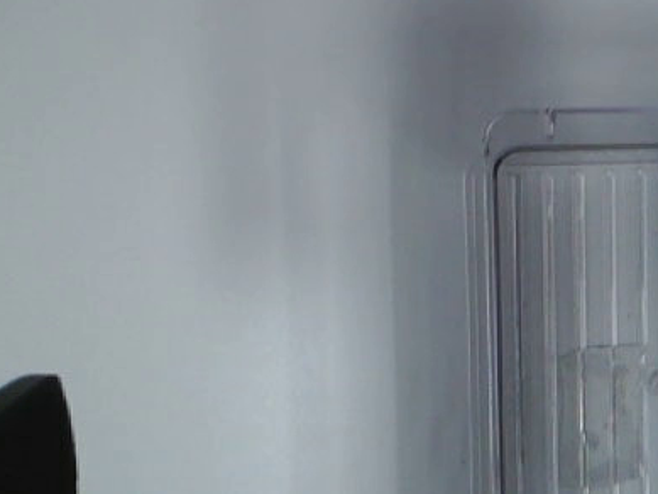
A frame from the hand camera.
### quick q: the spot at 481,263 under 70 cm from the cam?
yep

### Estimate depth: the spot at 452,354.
It's 29.6 cm away.

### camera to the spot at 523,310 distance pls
Depth: 29.4 cm.

